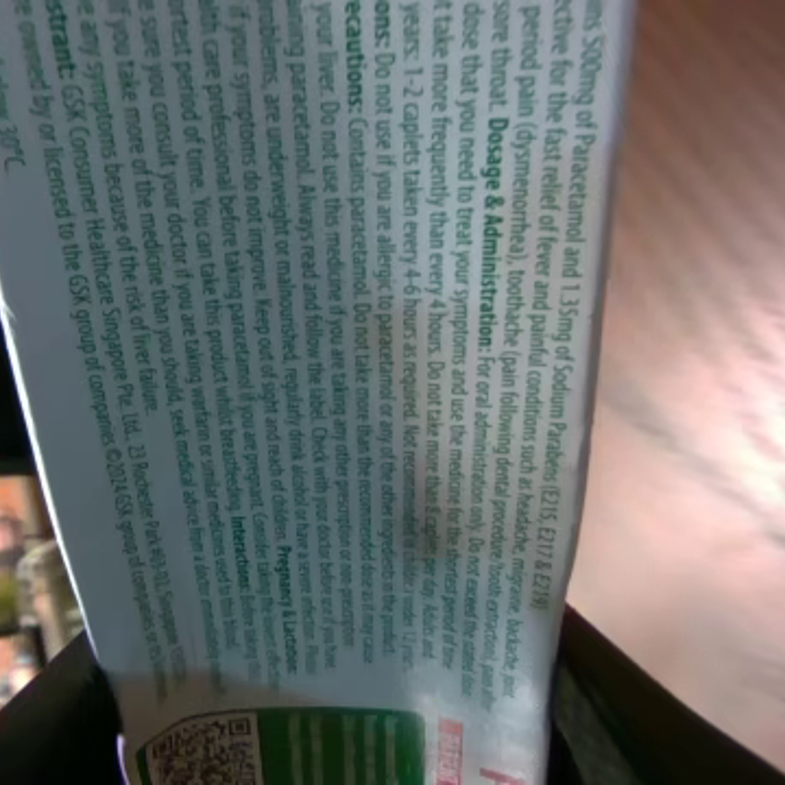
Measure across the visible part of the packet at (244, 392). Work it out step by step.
True size ≈ 5.5 cm
Opposite edges: (22, 392), (589, 392)
Size in pixels = 589 - 22 = 567 px
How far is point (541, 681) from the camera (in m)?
0.079
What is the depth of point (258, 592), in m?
0.077
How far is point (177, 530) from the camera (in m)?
0.074
